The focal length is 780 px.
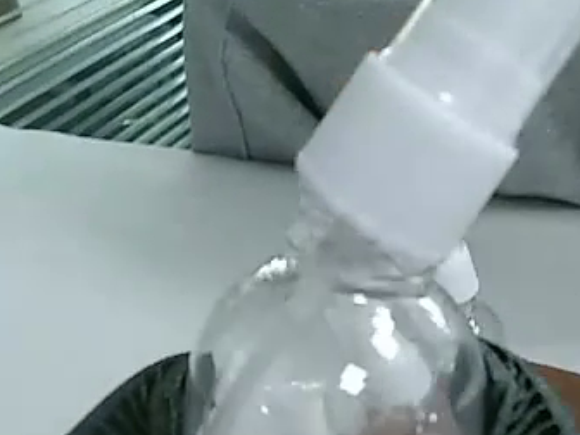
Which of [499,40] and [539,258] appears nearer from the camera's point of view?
[499,40]

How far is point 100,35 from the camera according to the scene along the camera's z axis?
1.043 meters

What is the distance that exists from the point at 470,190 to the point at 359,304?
0.075 ft

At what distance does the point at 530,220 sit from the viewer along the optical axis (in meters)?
0.474

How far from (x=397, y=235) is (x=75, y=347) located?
1.281ft

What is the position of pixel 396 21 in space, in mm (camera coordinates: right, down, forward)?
(52, -95, 380)

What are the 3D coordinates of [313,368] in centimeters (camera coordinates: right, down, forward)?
(0.3, 2.1, 10.9)

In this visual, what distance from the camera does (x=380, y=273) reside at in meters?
0.105

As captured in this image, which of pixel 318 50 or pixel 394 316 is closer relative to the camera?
pixel 394 316

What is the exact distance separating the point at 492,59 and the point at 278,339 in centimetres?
4.8

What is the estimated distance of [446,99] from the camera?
95 mm

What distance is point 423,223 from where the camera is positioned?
0.100 meters

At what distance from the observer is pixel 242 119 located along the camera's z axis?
1.799 ft

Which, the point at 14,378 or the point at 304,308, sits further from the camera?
the point at 14,378

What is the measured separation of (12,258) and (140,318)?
13.5cm

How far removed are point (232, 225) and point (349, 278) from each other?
429 millimetres

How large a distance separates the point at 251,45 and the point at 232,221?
0.126 metres

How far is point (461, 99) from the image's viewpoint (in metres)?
0.095

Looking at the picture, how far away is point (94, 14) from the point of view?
1.035 meters

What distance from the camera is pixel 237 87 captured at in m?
0.513

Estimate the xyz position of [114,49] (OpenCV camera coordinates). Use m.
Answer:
(-0.231, -0.223, 1.061)
